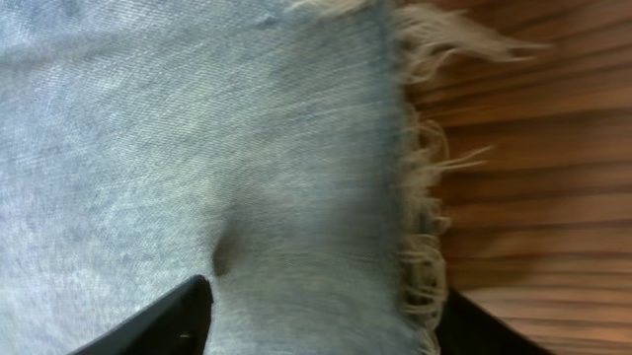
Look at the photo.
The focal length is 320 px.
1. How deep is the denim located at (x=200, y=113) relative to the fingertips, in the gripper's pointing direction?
1.0 centimetres
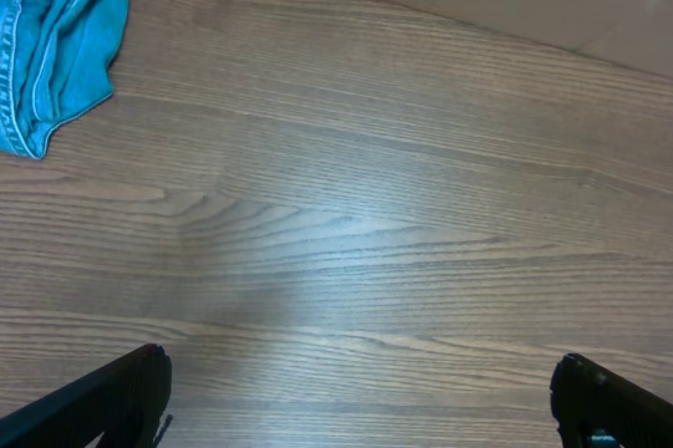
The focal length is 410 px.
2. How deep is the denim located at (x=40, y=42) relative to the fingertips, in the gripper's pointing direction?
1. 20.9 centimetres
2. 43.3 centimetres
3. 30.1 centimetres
3.
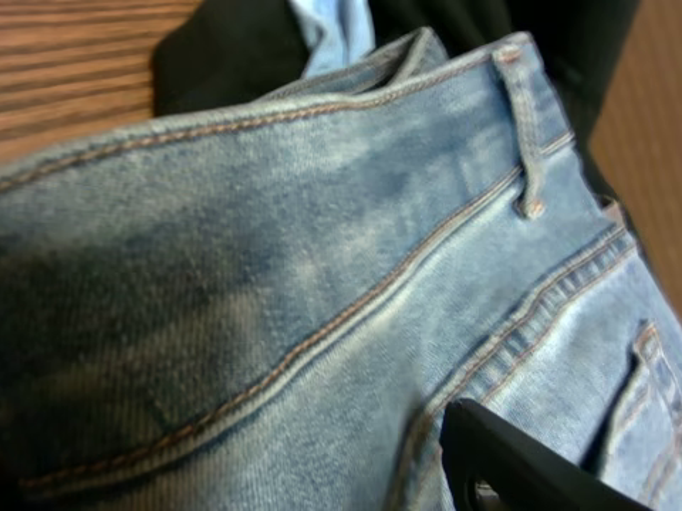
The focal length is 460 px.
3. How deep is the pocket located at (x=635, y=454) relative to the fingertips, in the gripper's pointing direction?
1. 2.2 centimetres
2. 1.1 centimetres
1.
